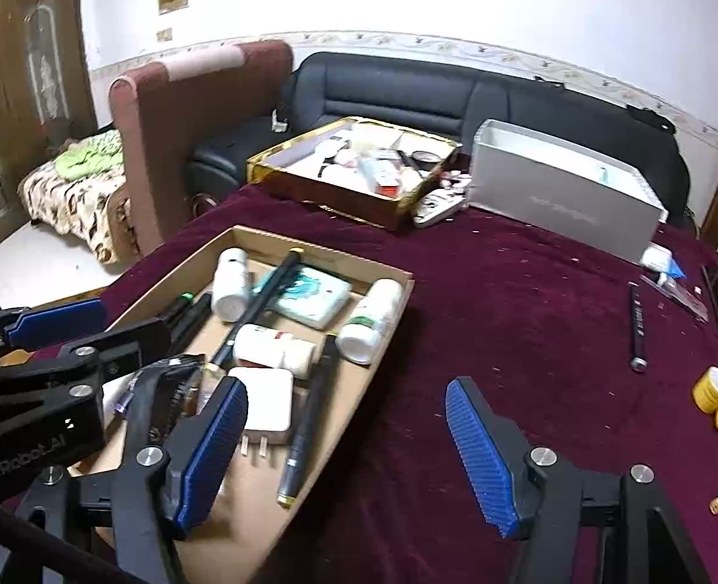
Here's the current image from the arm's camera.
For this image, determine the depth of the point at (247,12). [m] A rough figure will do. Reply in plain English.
The point at (247,12) appears at a camera distance of 1.5 meters.
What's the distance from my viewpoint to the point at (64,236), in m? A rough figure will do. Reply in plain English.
The distance from the camera to the point at (64,236) is 1.7 meters.
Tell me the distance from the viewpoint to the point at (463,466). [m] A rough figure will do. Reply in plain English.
The point at (463,466) is at a depth of 0.2 meters.
